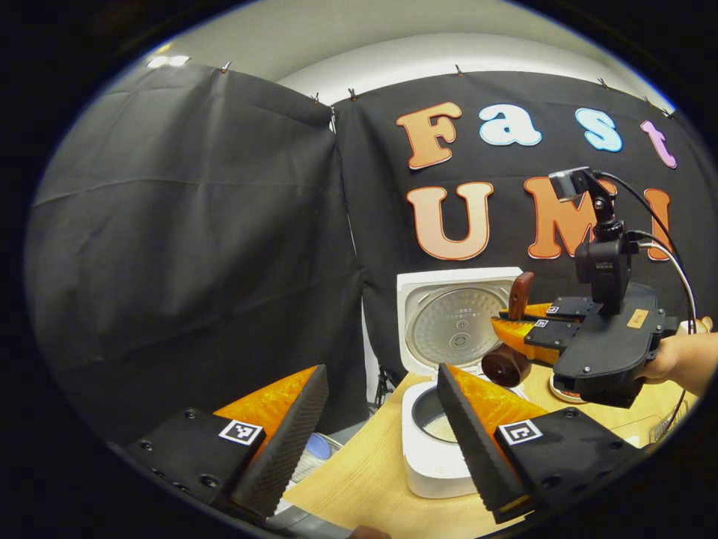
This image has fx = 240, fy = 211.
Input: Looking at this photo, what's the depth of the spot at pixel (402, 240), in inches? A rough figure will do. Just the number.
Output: 40
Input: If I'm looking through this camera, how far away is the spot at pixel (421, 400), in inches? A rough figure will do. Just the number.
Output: 15
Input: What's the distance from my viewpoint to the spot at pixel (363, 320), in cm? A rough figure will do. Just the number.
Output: 119
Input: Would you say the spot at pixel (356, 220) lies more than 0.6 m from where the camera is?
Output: Yes.
